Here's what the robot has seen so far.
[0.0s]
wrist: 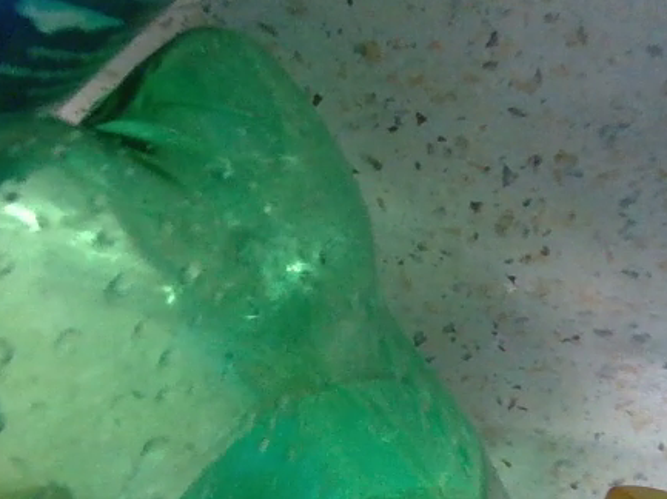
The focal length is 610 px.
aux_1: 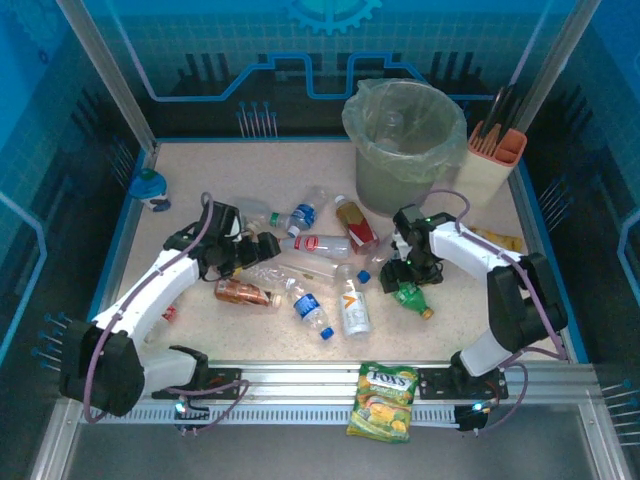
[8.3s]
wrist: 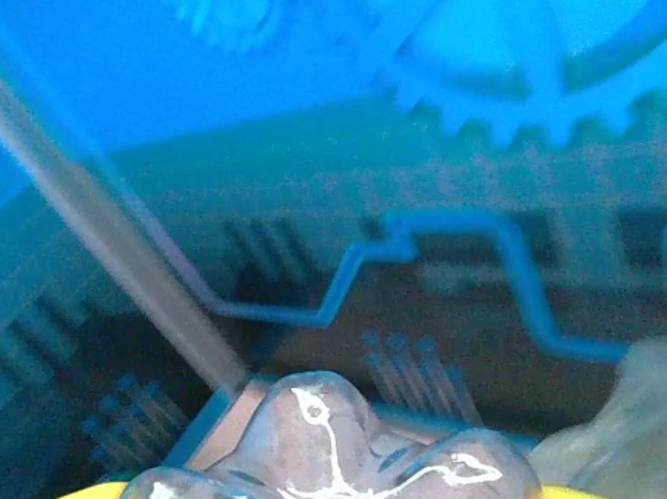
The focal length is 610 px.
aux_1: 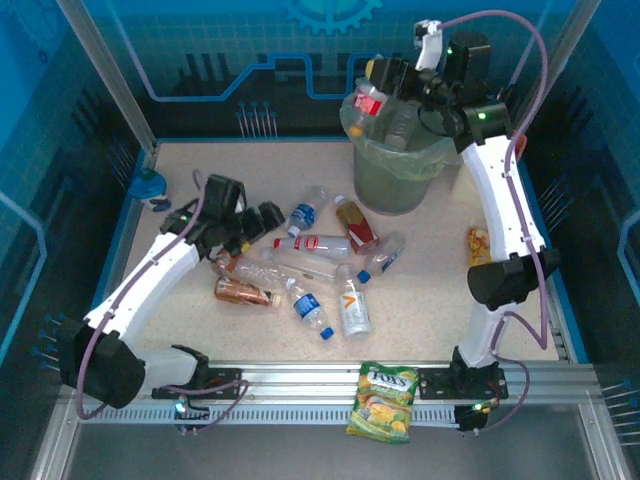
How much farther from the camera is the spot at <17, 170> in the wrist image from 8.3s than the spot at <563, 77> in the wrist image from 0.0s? 637 mm
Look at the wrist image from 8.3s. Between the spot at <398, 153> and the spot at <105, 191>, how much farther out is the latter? about 310 mm
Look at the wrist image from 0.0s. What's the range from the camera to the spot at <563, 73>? about 94 mm
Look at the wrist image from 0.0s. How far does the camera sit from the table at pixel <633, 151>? about 97 mm
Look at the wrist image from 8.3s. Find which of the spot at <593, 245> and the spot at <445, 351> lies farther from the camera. the spot at <445, 351>
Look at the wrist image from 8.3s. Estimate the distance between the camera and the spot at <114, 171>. about 726 mm
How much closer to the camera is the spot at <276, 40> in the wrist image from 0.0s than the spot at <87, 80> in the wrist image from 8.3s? 529 mm
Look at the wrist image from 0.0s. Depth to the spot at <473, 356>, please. about 115 mm
